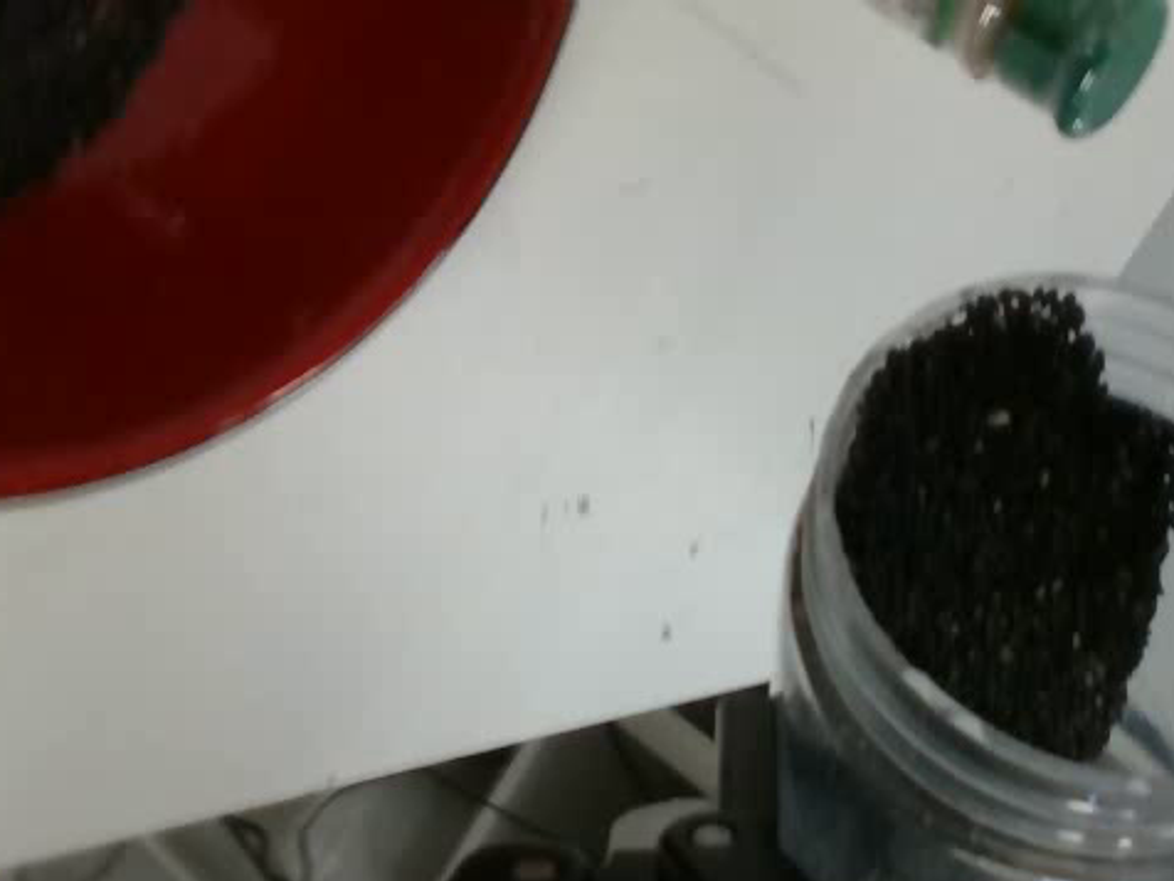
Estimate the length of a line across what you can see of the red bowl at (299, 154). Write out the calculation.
Real span: about 5.4 cm
Edge pixels: (129, 106), (356, 339)
Span in the image = sqrt((356 - 129)^2 + (339 - 106)^2) = 325 px
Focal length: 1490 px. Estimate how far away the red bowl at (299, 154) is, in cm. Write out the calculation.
Depth = focal length * real span / span in the image = 1490 * 5.4 / 325 = 24.8 cm
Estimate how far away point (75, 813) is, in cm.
37.8
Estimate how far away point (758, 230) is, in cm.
47.1
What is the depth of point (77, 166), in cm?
25.1
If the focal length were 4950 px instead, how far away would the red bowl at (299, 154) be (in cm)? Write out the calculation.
Depth = focal length * real span / span in the image = 4950 * 5.4 / 325 = 82.2 cm
